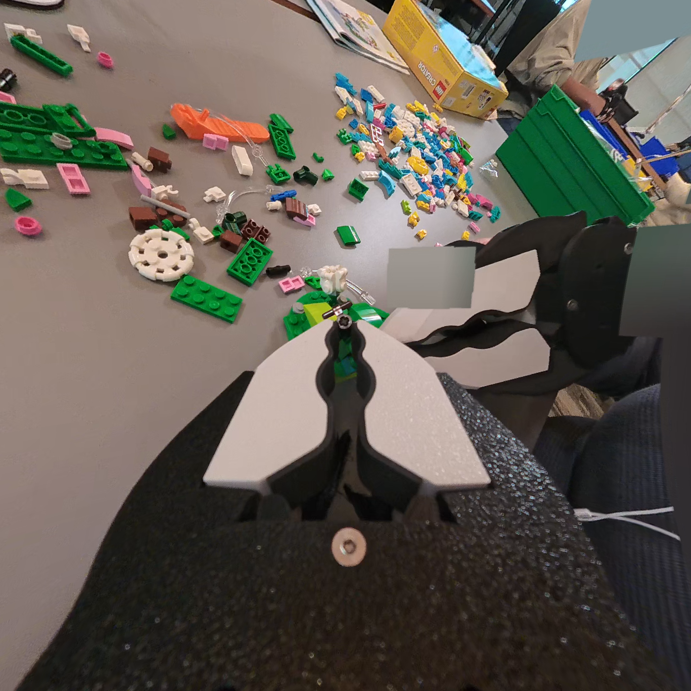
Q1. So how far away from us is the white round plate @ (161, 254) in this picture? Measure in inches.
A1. 6.0in.

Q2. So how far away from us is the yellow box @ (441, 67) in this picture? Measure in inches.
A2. 20.3in.

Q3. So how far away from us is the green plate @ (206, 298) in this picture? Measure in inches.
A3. 6.1in.

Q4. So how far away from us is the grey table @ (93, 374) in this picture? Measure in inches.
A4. 4.7in.

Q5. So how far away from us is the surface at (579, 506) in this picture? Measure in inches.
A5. 7.7in.

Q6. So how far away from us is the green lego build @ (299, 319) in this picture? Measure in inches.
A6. 6.8in.

